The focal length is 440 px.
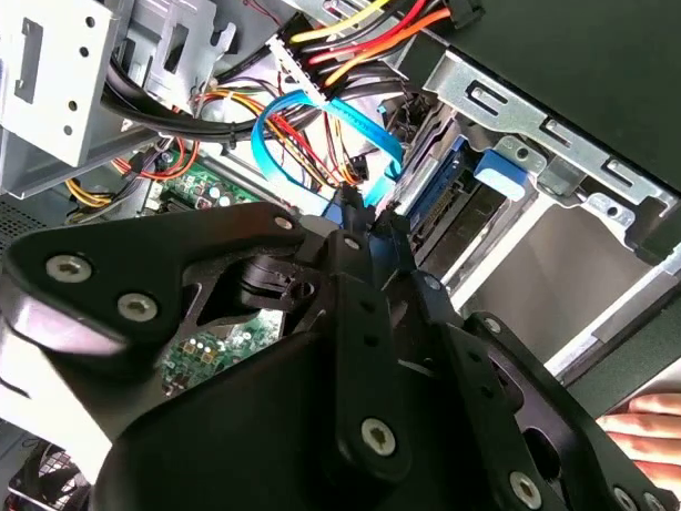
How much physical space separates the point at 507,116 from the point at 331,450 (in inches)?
4.19

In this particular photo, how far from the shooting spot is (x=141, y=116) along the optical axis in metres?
0.217

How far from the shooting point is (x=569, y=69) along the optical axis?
0.377 ft

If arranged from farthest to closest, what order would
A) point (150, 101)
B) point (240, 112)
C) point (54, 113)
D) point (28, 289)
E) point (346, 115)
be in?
point (240, 112)
point (150, 101)
point (346, 115)
point (54, 113)
point (28, 289)

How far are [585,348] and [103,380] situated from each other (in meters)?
0.156

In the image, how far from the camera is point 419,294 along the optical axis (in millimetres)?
120

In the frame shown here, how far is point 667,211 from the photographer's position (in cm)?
13.2

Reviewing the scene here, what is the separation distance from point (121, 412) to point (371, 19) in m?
0.108

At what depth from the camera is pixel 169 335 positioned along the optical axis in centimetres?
6.8

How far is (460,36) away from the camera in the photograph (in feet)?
0.380

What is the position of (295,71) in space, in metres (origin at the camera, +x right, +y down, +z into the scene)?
(-0.013, -0.053, 0.125)

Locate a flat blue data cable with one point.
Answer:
[365, 125]

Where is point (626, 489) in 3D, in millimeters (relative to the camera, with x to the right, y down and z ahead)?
(54, 44, 83)

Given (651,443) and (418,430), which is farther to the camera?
(651,443)

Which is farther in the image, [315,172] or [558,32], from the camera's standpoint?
[315,172]

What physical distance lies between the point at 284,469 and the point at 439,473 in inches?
1.03

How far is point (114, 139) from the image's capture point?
9.99 inches

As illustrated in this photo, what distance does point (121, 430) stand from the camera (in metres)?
0.061
